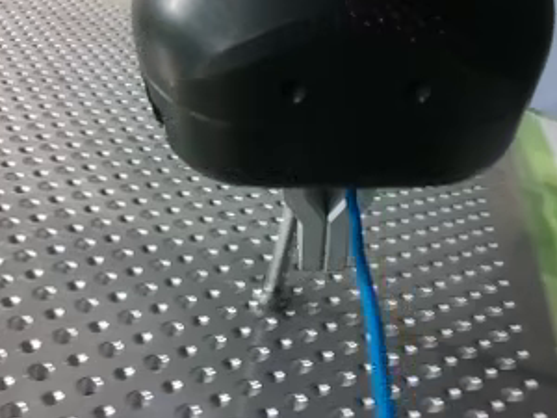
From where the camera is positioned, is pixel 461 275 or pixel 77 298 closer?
pixel 77 298

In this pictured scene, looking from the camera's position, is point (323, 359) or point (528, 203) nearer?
point (323, 359)

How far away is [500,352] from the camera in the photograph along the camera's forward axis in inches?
11.31

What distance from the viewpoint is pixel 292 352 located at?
0.26m

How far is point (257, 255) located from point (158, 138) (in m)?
0.14

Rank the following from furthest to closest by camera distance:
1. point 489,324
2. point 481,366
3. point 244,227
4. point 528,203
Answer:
point 528,203
point 244,227
point 489,324
point 481,366

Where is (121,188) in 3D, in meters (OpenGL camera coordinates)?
(-0.094, 0.012, -0.341)

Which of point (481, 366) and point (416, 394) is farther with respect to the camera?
point (481, 366)

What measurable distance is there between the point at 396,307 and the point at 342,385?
0.07 metres

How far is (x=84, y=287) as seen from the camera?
26.4 cm

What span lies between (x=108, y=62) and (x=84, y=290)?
0.29 meters

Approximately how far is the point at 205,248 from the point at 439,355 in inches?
5.26

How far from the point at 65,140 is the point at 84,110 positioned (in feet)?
0.16

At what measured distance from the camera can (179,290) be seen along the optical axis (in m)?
0.28

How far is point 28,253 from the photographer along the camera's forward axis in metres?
0.28

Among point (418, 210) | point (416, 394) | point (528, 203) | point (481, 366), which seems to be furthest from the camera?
point (528, 203)

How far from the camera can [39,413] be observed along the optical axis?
20.5cm

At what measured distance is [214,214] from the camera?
33.7 cm

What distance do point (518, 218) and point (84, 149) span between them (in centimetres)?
30.9

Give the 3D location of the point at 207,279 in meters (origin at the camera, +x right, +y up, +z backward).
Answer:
(-0.036, -0.036, -0.286)

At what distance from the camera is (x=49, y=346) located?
0.23m

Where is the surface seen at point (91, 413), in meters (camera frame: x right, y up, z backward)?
(-0.070, -0.077, -0.210)

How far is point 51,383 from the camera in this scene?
0.22 metres
